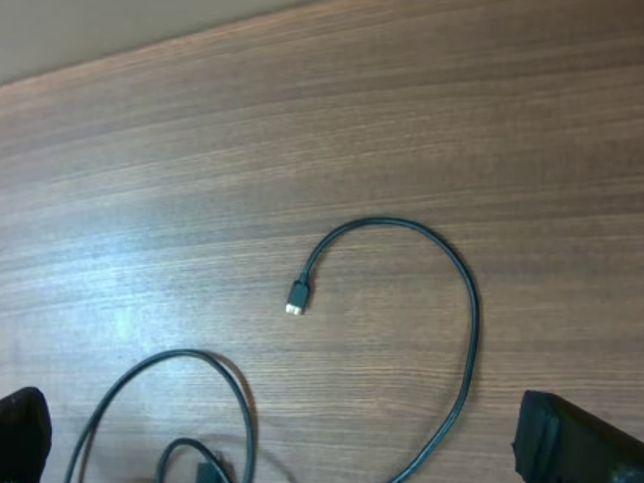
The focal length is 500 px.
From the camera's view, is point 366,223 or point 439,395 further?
point 366,223

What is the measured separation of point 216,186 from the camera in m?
0.47

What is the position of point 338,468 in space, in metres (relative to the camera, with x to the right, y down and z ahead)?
(0.012, 0.177, 0.387)

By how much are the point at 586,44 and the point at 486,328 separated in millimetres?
242

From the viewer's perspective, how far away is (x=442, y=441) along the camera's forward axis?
0.37 metres

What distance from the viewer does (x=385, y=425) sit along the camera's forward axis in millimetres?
385

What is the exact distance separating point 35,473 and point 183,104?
45.5cm

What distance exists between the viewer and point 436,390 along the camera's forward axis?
38.2 cm

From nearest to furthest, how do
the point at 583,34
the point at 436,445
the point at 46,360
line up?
the point at 436,445 < the point at 583,34 < the point at 46,360

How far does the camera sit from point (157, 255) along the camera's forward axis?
1.529 ft

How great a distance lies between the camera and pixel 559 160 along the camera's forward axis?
0.39m

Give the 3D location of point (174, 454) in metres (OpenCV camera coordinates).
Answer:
(-0.128, 0.185, 0.421)

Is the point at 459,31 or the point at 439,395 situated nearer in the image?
the point at 439,395

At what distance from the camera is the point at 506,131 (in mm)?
409

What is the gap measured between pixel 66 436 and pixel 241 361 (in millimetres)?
191

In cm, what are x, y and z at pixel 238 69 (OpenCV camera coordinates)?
(-8.4, -17.2, 48.6)

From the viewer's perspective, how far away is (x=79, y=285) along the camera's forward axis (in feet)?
1.58

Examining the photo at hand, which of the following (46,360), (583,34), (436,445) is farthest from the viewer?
(46,360)

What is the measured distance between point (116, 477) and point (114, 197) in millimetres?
265

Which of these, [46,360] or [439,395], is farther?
[46,360]

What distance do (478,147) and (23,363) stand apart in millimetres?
478

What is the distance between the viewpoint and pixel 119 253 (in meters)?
0.48

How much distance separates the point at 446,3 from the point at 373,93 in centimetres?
10.3
